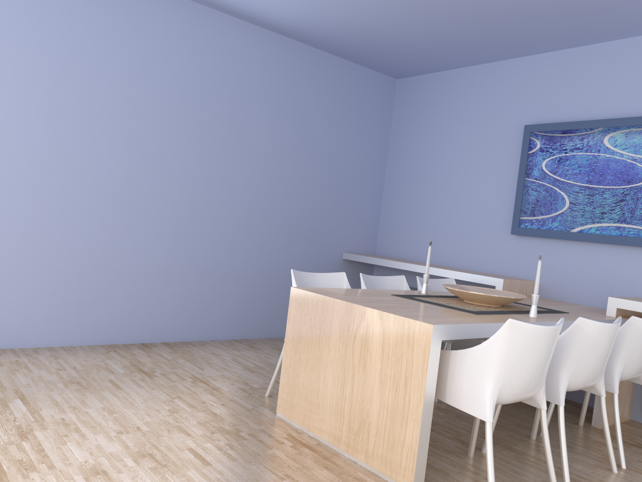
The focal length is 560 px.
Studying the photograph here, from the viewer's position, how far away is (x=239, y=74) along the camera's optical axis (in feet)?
15.3

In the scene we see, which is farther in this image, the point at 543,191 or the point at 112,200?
the point at 543,191

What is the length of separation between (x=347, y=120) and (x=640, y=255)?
111 inches

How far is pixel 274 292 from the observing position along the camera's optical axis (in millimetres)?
5094

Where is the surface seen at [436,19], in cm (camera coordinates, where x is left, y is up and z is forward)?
(-86, 164, 412)

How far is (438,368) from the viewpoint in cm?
245

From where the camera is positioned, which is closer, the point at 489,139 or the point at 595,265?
the point at 595,265

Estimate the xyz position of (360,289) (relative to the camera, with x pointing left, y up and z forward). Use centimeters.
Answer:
(-24, -29, 336)

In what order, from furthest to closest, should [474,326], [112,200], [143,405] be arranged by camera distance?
[112,200] > [143,405] > [474,326]

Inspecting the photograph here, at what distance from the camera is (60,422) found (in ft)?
8.63

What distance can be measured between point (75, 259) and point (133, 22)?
1.77 metres

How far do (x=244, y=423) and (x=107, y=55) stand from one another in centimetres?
276

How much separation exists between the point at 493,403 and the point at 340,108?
146 inches

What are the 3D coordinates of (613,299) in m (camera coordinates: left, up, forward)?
(-1.87, -0.37, 3.55)

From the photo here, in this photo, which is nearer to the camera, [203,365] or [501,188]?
[203,365]

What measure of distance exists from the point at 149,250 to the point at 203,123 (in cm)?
110

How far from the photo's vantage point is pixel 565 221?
423 cm

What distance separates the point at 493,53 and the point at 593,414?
2.94 m

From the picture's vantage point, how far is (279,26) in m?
4.67

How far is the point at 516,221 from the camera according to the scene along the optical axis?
14.9 ft

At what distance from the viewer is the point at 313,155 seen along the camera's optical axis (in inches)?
206

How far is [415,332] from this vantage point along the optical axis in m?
2.37

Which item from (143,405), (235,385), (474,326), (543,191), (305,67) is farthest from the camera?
(305,67)
